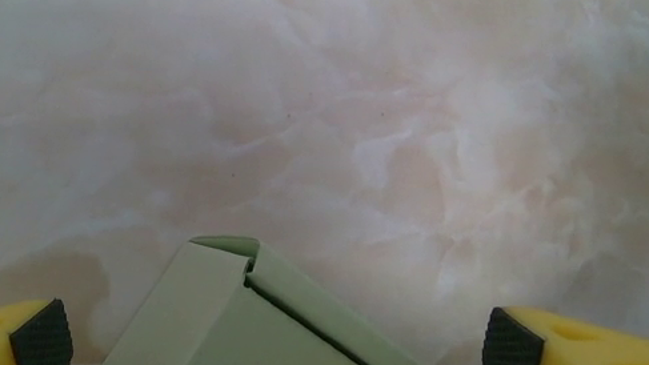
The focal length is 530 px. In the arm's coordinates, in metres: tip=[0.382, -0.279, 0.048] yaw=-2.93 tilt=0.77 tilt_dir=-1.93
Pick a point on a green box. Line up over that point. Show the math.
Green box: pixel (239, 357)
Going straight down, the gripper lands at: (278, 330)
Error right in the image ≈ -0.009 m
Error up in the image ≈ -0.003 m
Image right, in the arm's axes = (cos(yaw), sin(yaw)) = (cos(-2.93), sin(-2.93)) = (-0.978, -0.210)
Image up, in the arm's axes = (-sin(yaw), cos(yaw)) = (0.210, -0.978)
Move = error right * image right + error up * image up = -0.009 * (-0.978, -0.210) + (-0.003) * (0.210, -0.978) = (0.008, 0.005) m
Target = tip + move = (0.382, -0.279) + (0.008, 0.005) = (0.390, -0.274) m
Distance to move = sqrt(0.008^2 + 0.005^2) = 0.009 m
Lined up already (within 0.02 m)? 0.009 < 0.02, so yes
